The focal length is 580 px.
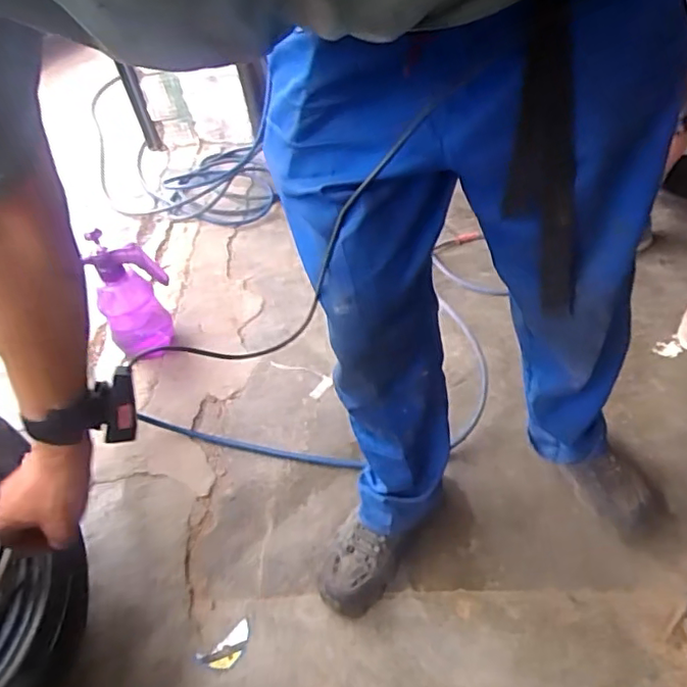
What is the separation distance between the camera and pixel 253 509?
39.93 inches

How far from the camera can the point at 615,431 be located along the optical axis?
3.378 ft

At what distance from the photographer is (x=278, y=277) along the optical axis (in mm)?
1445

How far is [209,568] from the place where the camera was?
92.8 cm

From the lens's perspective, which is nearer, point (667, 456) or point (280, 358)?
point (667, 456)

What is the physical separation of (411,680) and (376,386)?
43.4 cm

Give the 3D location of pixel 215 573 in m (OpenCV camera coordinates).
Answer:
(-0.199, 0.360, 0.922)

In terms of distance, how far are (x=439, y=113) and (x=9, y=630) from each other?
0.720 m

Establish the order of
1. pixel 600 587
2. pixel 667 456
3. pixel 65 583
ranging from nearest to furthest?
pixel 65 583
pixel 600 587
pixel 667 456

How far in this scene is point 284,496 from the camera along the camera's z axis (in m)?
1.029

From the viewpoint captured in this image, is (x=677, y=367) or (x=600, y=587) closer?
(x=600, y=587)

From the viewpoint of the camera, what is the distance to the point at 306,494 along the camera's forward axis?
102.2cm

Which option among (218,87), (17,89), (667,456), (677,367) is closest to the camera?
(17,89)

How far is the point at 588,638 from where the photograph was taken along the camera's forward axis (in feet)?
2.639

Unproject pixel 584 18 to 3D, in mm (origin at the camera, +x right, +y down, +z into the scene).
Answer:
(195, -262, 461)

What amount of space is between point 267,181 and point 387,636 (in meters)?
1.248

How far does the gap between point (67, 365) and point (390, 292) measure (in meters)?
0.317

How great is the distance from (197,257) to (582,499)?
1.046 metres

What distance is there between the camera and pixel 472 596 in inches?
33.89

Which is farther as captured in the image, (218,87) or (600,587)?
(218,87)

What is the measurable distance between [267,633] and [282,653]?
1.48 inches

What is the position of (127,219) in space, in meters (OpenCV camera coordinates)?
(-0.588, -0.338, 1.602)

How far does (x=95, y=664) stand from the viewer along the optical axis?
2.588ft
